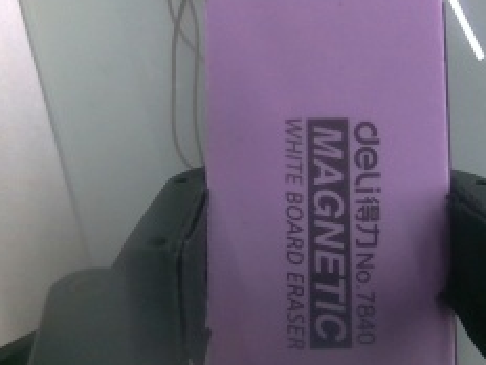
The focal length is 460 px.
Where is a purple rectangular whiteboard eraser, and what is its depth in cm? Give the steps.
Location: (332, 324)
Endpoints: (210, 197), (445, 195)
Size in the image = √((445 − 210)² + (197 − 195)²) = 235 px
Actual size ≈ 4.1 cm
Depth = focal length × actual size ÷ size in the image = 460 × 4.1 ÷ 235 = 8.0 cm
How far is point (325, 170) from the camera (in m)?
0.08
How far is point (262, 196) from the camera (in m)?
0.08
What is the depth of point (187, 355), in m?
0.07
